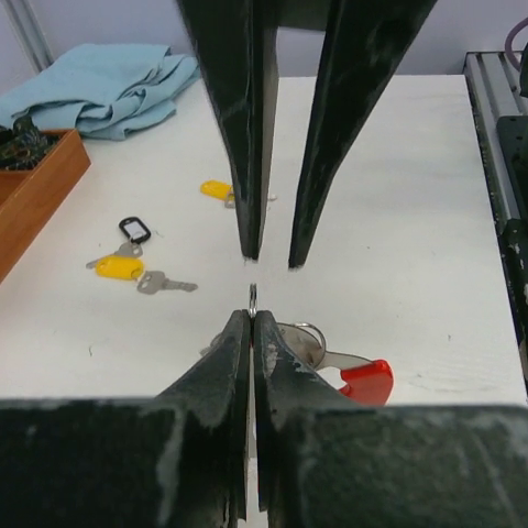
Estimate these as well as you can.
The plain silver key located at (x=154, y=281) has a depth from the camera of 37.4 cm.
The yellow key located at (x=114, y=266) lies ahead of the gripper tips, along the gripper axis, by 16.7 cm.
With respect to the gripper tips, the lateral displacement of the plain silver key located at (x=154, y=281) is 8.8 cm to the left.
